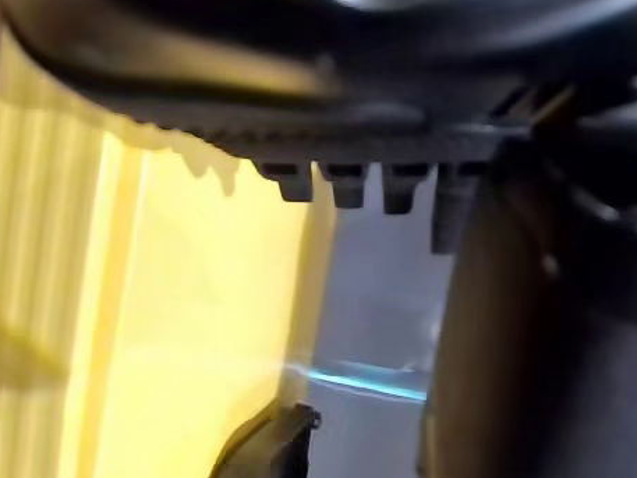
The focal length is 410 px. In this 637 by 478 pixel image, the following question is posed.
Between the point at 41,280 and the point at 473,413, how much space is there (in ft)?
0.445

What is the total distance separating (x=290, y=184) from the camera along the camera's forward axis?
0.140 meters

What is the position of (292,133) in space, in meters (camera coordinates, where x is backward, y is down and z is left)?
(-0.074, -0.018, 0.004)

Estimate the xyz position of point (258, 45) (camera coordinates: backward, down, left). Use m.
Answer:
(-0.055, -0.025, 0.007)

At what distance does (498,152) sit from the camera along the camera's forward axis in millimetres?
64

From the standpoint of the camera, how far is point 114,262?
15.4 centimetres

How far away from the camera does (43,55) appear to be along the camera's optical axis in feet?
0.214

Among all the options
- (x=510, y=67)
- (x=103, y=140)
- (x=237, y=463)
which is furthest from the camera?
(x=237, y=463)

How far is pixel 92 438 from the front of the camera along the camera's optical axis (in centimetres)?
16.2

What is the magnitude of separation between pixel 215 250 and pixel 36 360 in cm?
9.2

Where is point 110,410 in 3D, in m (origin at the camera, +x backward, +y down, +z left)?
(-0.164, 0.062, 0.074)

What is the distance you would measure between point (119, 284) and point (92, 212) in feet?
0.100

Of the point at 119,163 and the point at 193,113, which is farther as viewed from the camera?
the point at 119,163

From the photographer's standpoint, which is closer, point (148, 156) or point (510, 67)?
point (510, 67)

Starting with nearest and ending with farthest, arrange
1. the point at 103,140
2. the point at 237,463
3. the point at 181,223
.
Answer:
the point at 103,140 → the point at 181,223 → the point at 237,463

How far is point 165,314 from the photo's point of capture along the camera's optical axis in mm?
187

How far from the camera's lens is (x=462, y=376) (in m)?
0.062

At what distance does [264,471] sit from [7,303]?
0.226 m

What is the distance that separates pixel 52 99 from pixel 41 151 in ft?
0.050

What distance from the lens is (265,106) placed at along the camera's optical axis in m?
0.063

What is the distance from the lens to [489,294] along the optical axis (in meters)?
0.058

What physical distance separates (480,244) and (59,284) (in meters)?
0.131

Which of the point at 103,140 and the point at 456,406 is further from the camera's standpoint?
the point at 103,140
